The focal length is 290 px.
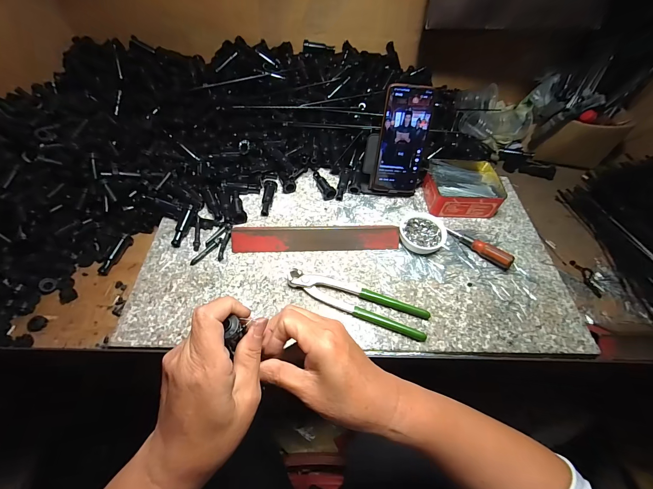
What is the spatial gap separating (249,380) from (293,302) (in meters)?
0.20

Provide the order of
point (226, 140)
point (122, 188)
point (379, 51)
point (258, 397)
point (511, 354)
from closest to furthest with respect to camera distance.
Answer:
point (258, 397) → point (511, 354) → point (122, 188) → point (226, 140) → point (379, 51)

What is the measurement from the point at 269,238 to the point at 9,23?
0.56 metres

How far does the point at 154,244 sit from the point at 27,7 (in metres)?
0.49

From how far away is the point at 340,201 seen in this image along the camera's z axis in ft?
1.73

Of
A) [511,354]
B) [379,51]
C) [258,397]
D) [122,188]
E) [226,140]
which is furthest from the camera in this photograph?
[379,51]

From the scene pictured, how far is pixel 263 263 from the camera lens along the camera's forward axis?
0.44 meters

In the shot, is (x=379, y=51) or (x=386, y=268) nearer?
(x=386, y=268)

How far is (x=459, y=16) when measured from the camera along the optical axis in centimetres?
50.9

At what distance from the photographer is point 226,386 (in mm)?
187

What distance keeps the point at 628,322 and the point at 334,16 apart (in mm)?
744

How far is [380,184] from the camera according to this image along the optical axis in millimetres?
520

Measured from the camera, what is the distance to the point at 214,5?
584mm

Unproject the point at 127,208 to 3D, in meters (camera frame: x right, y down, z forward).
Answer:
(-0.330, -0.059, 0.481)

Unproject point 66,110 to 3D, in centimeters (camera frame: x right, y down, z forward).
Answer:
(-43.1, -22.2, 48.3)

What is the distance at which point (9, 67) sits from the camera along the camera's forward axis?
479 mm

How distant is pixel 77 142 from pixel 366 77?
20.89 inches

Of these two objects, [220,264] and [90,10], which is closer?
[220,264]

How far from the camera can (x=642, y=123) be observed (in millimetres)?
625

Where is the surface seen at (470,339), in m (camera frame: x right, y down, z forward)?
(0.193, 0.128, 0.390)

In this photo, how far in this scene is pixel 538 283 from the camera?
45.0cm

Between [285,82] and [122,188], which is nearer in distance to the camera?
[122,188]

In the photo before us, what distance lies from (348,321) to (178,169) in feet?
1.28
